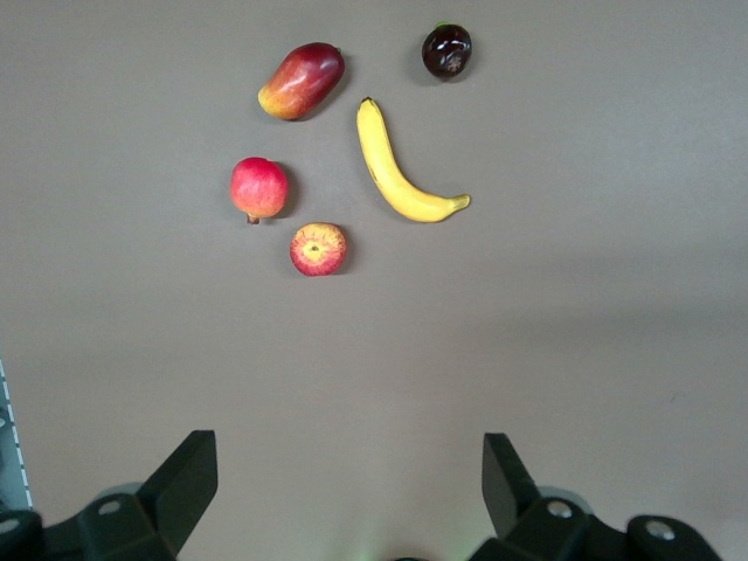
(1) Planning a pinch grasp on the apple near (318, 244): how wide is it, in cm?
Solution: Looks like 7.2 centimetres.
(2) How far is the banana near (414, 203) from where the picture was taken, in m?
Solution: 0.587 metres or so.
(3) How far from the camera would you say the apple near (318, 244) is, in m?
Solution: Close to 0.582 metres.
